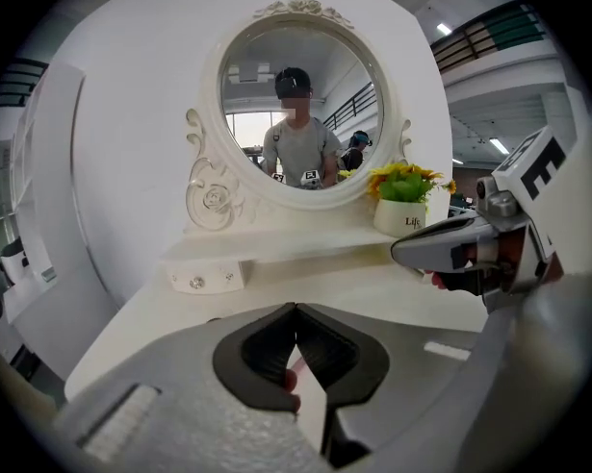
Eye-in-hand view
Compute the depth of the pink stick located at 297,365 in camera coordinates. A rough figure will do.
15 cm
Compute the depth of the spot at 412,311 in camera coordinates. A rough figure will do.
20 cm
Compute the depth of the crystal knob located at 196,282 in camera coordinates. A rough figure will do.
25 cm
